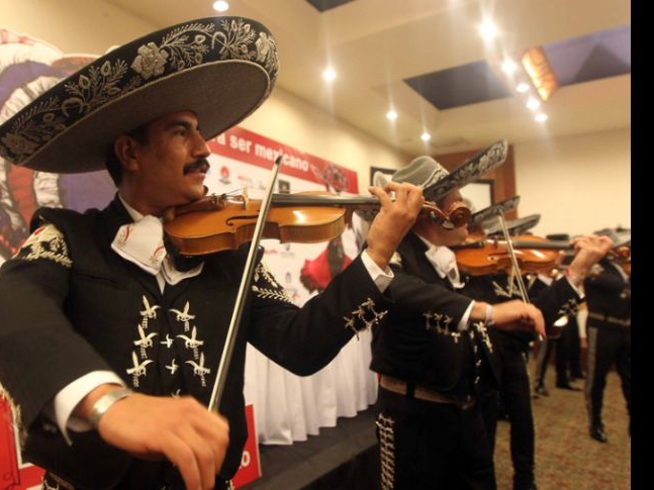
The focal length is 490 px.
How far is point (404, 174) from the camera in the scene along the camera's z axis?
7.75 ft

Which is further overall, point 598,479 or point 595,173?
point 595,173

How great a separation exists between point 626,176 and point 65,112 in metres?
8.31

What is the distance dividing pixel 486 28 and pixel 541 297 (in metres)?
2.36

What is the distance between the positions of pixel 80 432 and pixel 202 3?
3.01 m

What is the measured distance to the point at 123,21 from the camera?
3.01m

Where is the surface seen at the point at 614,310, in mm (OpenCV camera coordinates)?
(2334, 535, 4079)

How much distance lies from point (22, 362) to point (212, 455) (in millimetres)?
340

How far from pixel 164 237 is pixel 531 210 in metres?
7.82

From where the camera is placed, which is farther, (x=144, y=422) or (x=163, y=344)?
(x=163, y=344)

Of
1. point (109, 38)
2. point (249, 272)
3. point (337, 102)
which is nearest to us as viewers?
point (249, 272)

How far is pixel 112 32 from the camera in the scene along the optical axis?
2914 mm

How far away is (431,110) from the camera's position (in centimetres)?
645

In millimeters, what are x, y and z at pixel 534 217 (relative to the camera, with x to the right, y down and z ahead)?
(1747, -230, 4200)

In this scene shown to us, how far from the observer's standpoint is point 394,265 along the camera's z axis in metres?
1.97

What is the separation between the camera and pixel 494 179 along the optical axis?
8.06 metres

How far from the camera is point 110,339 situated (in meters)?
1.00

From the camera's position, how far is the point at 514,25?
12.8 feet

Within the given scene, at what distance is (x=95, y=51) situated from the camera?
278 centimetres

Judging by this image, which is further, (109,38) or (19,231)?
(109,38)

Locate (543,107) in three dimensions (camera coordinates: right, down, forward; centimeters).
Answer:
(278, -177, 641)

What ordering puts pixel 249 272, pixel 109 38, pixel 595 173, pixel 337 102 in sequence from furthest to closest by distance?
pixel 595 173 → pixel 337 102 → pixel 109 38 → pixel 249 272

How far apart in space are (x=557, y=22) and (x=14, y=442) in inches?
175
